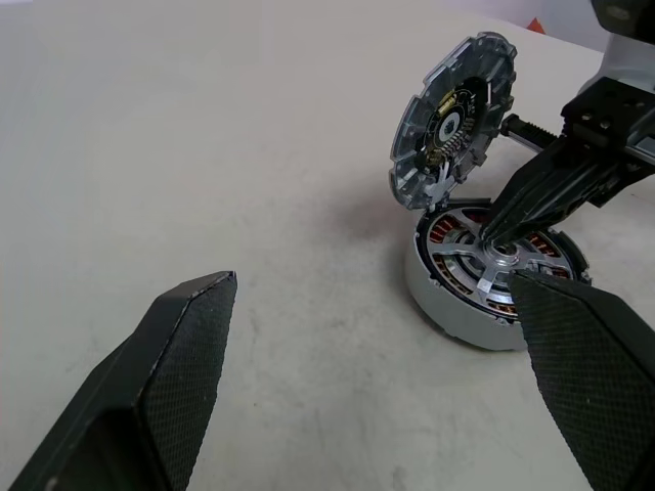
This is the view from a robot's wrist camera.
<question>Which is further off, the lid at <454, 121> or the surface at <604, 308>?
Options: the lid at <454, 121> | the surface at <604, 308></question>
<answer>the lid at <454, 121></answer>
<question>I'm wondering how far the surface at <457, 254> is from the lid at <454, 121>.
Options: 2 cm | 6 cm | 4 cm</question>
<answer>6 cm</answer>
<question>how far the housing at <490, 278> from the surface at <285, 293>
Options: 22 cm | 10 cm</question>
<answer>10 cm</answer>
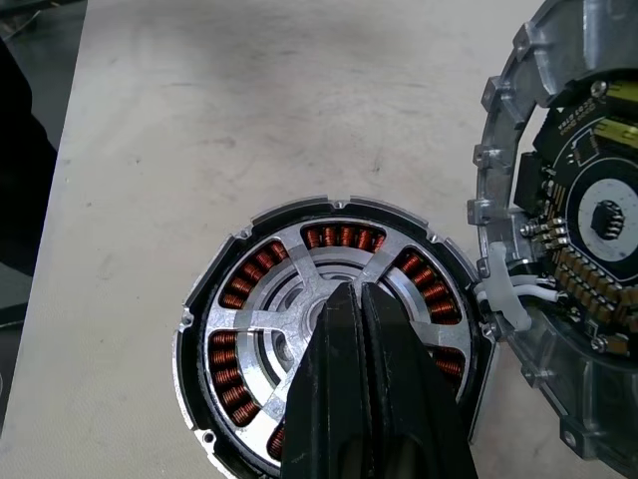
<question>Which is further off, the spoked rotor at <292, 321> or the surface at <423, 396>?
Options: the surface at <423, 396> | the spoked rotor at <292, 321></question>
<answer>the spoked rotor at <292, 321></answer>
<question>I'm wondering how far the surface at <76, 160> is from the spoked rotor at <292, 321>.
Options: 30 cm | 14 cm | 62 cm | 127 cm</question>
<answer>14 cm</answer>
<question>how far the surface at <519, 332> from the surface at <327, 189>
Options: 18 cm | 5 cm | 9 cm | 2 cm</question>
<answer>9 cm</answer>
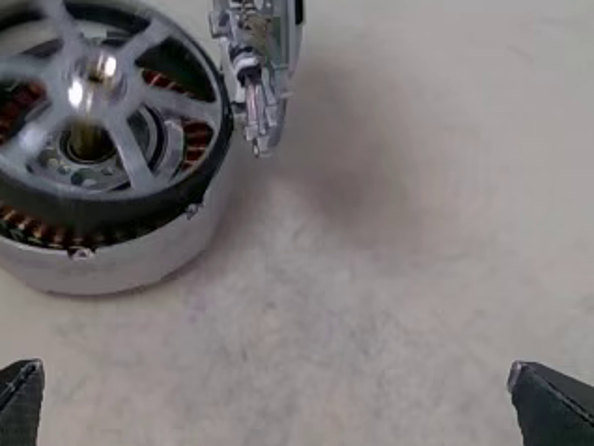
<question>I'm wondering how far the surface at <396, 441> is from the round silver copper-wound housing at <86, 234>.
Options: 10 cm | 6 cm</question>
<answer>10 cm</answer>
<question>how far the surface at <180, 163> from the surface at <99, 290>
Options: 7 cm | 4 cm</question>
<answer>4 cm</answer>
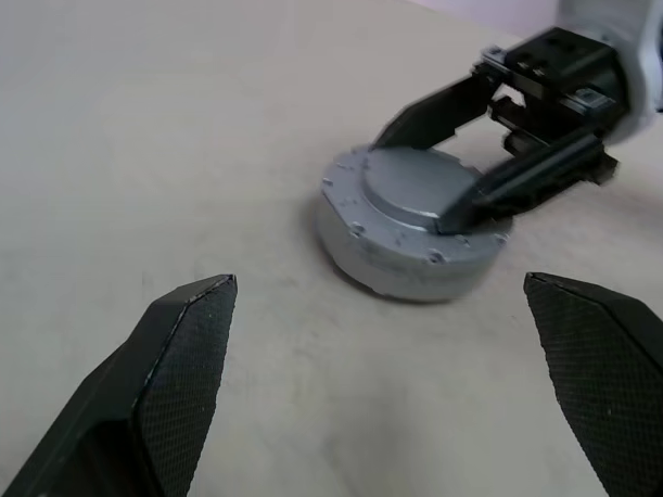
<question>I'm wondering how far the surface at <597, 346> is from the surface at <379, 201>.
Options: 13 cm | 9 cm</question>
<answer>13 cm</answer>
<question>how far the motor housing at <394, 265> from the surface at <421, 379>
Options: 10 cm | 5 cm | 3 cm</question>
<answer>5 cm</answer>
